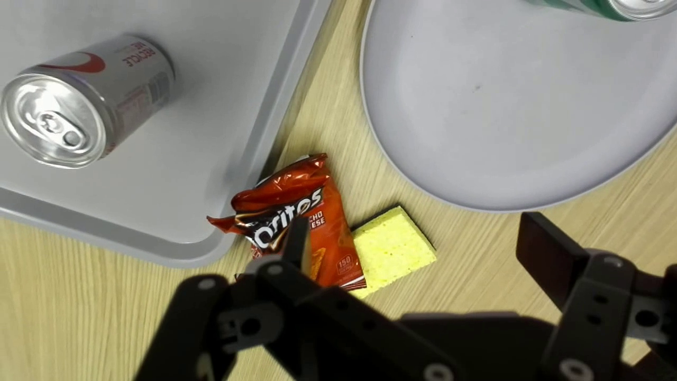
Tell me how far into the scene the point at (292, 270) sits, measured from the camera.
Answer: about 11 centimeters
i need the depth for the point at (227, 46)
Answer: about 29 centimeters
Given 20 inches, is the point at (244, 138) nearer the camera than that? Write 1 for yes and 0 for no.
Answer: 1
